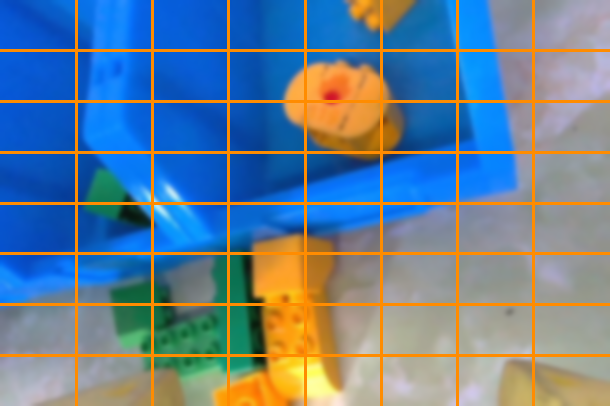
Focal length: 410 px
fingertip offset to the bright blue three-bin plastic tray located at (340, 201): right by 0.2 centimeters, then up by 0.5 centimeters, then forward by 10.1 centimeters
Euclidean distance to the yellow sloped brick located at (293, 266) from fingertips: 11.2 centimeters
